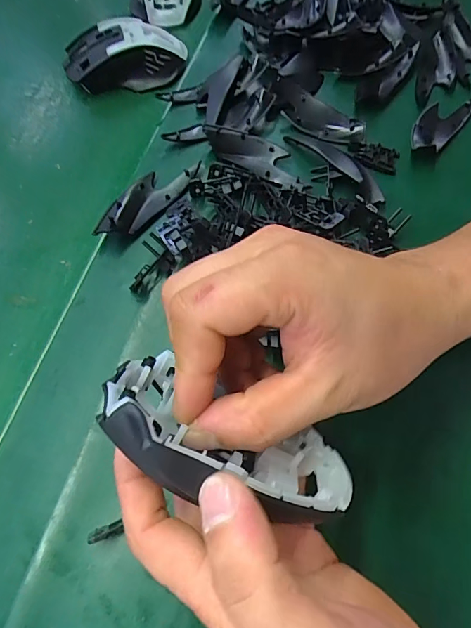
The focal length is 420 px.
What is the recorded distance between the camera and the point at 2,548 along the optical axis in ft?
0.782

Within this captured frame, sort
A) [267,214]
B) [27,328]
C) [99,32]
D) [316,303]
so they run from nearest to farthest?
1. [316,303]
2. [27,328]
3. [267,214]
4. [99,32]

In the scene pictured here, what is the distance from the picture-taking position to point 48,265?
32.3 cm

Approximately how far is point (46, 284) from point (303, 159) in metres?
0.230

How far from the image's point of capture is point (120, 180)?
35.8 cm

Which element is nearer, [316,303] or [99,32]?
[316,303]

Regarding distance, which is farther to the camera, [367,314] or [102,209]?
[102,209]

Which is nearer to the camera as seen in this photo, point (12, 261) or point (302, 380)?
point (302, 380)

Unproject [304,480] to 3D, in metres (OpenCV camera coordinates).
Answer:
(0.034, 0.083, 0.211)

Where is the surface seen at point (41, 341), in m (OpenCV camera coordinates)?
(-0.137, 0.020, 0.299)

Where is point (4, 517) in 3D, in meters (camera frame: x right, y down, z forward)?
(-0.135, 0.119, 0.246)

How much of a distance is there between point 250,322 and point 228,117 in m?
0.279

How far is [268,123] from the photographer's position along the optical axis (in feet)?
1.276

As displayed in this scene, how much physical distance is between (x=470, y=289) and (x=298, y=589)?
5.97 inches

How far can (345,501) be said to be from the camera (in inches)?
7.17

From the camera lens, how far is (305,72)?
38.9cm

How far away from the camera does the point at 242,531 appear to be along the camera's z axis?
13.3 centimetres

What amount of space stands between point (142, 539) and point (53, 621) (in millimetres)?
110

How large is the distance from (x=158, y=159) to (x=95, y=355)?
173mm

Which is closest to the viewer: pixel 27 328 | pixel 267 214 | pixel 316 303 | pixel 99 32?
pixel 316 303

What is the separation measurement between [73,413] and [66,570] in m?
0.088

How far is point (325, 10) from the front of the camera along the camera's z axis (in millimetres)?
404

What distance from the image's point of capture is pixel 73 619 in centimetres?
22.6
